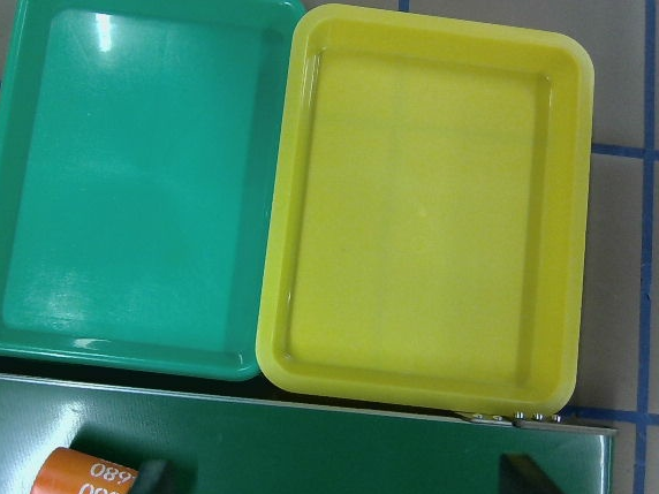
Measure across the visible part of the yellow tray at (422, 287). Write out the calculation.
True size ≈ 25.9 cm
Edges: (274, 194), (584, 228)
Size in pixels = √((584 - 274)² + (228 - 194)²) = 312 px
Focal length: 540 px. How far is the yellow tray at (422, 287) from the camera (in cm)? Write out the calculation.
Distance from the camera = focal length × true size / size in pixels = 540 × 25.9 / 312 = 44.8 cm
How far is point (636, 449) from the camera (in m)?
0.460
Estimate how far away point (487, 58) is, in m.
0.478
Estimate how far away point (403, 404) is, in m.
0.430
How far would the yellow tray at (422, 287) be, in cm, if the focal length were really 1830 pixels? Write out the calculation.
Distance from the camera = focal length × true size / size in pixels = 1830 × 25.9 / 312 = 151.9 cm
